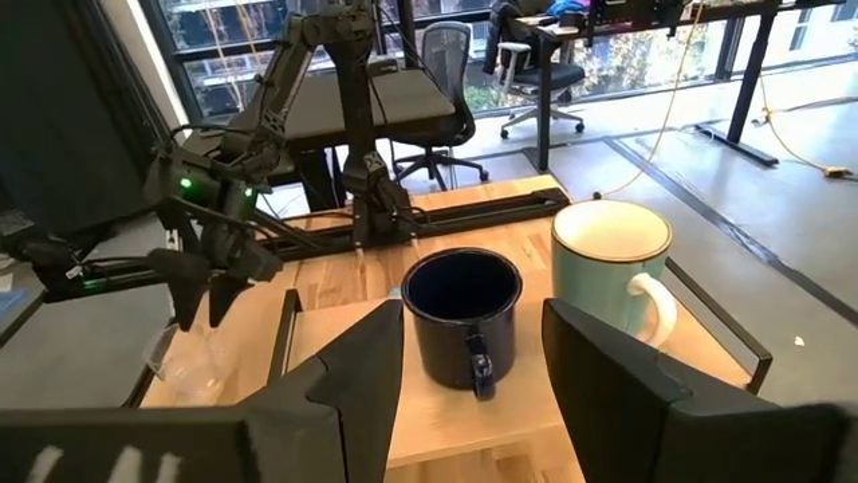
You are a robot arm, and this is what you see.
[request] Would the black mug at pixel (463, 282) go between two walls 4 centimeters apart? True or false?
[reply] false
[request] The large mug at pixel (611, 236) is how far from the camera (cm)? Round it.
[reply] I'd say 35 centimeters.
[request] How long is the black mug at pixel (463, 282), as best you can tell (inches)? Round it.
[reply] My estimate is 5 inches.
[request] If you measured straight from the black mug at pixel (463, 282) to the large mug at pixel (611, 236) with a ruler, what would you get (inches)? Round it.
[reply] Roughly 6 inches.
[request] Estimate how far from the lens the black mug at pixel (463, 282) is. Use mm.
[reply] Its depth is about 415 millimeters.
